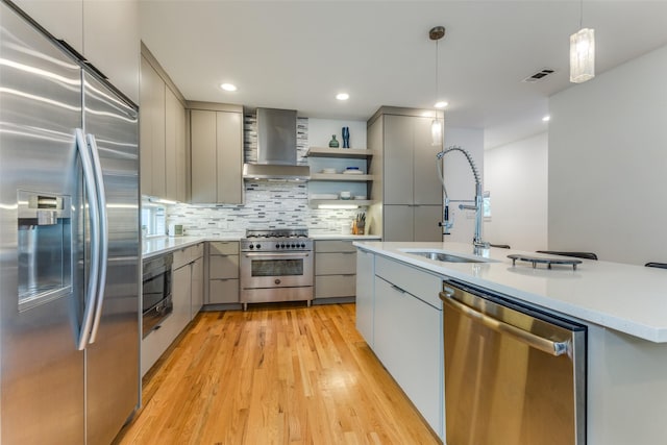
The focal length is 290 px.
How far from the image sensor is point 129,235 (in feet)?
4.76

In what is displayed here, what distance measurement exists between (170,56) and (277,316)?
2786 millimetres

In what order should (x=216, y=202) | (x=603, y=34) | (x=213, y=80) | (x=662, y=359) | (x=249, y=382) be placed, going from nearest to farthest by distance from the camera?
(x=662, y=359)
(x=249, y=382)
(x=603, y=34)
(x=213, y=80)
(x=216, y=202)

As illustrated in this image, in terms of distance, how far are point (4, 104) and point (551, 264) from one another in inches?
77.0

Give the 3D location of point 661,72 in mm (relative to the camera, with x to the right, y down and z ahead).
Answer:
(2863, -1311, 2537)

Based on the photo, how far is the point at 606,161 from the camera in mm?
2979

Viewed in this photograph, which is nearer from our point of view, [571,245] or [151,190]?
[151,190]

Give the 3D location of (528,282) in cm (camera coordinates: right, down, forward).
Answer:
(66, 20, 98)

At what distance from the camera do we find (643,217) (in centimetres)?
267

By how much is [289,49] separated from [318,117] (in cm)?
168

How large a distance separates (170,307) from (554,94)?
4.68 metres

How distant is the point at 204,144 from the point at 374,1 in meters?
2.58

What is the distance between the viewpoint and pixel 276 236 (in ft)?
12.5

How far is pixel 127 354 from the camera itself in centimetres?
146

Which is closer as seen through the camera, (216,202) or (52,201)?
(52,201)

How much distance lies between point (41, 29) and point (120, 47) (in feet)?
1.80

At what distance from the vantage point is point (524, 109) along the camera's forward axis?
4031 mm

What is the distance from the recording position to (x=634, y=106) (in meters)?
2.72

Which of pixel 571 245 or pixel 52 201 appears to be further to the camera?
pixel 571 245

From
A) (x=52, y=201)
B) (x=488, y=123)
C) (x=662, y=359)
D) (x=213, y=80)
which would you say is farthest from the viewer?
(x=488, y=123)

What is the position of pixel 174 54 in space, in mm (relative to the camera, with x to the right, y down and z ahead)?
(-1398, -1476, 2555)

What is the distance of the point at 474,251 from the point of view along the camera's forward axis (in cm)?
181

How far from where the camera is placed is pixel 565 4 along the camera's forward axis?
6.54 feet
